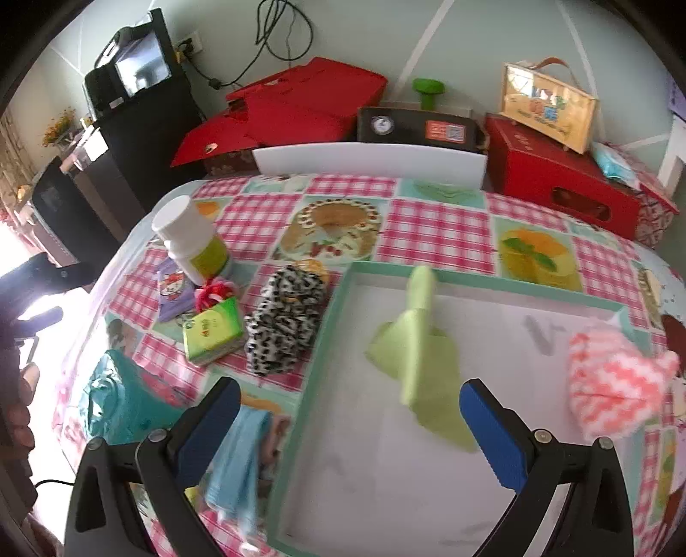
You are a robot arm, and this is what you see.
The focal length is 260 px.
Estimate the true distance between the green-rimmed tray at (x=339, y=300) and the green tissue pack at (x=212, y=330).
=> approx. 0.116 m
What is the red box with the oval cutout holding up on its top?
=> A small wooden case with a handle is sitting on top of the red box.
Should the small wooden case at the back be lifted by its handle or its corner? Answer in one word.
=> Handle
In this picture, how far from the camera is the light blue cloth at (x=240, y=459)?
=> approx. 0.129 m
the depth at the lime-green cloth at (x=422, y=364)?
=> approx. 0.142 m
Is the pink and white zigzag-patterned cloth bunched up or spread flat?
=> It is bunched up.
